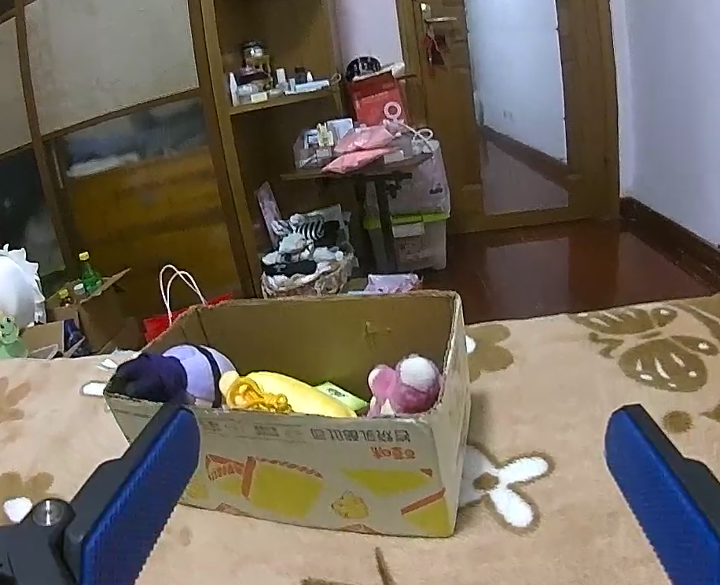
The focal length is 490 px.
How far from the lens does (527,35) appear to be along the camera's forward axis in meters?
1.727

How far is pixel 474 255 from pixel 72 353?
147.6 cm

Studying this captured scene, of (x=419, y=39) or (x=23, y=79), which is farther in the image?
(x=419, y=39)

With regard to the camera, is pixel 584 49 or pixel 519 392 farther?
pixel 584 49

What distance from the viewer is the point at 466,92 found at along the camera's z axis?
181.7cm

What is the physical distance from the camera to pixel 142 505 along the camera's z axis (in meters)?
0.078

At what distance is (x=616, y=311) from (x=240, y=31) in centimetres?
138.9

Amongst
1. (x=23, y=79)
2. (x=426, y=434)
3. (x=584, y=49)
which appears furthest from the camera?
(x=584, y=49)

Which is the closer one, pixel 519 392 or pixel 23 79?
pixel 519 392

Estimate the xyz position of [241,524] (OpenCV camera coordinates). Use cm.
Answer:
(-9.0, 17.1, 32.5)

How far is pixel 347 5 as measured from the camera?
167.6 centimetres

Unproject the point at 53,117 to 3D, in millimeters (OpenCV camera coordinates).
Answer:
(-1041, -561, 1314)

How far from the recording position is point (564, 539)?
0.255 meters

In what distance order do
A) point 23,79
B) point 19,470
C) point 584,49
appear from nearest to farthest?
point 19,470
point 23,79
point 584,49

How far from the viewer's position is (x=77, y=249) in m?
1.552

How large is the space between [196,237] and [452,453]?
142.3 cm

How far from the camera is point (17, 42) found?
1.196 m

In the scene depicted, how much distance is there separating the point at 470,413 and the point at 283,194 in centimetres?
136.1

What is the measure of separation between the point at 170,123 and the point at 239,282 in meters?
0.575

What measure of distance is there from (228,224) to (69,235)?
644mm

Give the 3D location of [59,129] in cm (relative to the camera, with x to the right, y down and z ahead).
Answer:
(-101.8, -52.1, 133.0)

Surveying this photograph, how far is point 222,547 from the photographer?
0.304 m

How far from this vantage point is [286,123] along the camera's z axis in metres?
1.529
